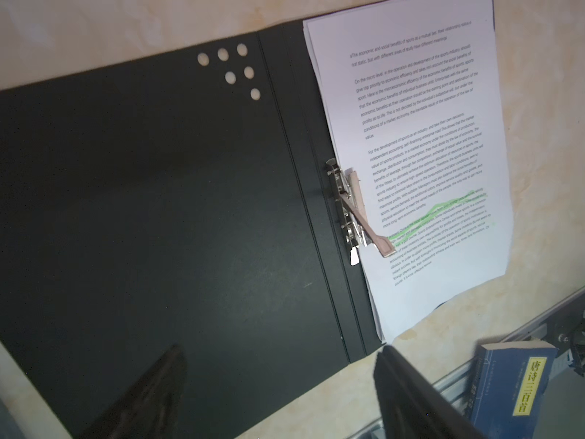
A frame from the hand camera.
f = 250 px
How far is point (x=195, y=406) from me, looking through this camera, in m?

0.214

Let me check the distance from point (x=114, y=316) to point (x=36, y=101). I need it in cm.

14.3

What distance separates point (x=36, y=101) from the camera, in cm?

14.2

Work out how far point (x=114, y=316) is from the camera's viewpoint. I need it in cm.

17.8

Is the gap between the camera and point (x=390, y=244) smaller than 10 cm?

no

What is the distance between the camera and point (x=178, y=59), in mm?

167

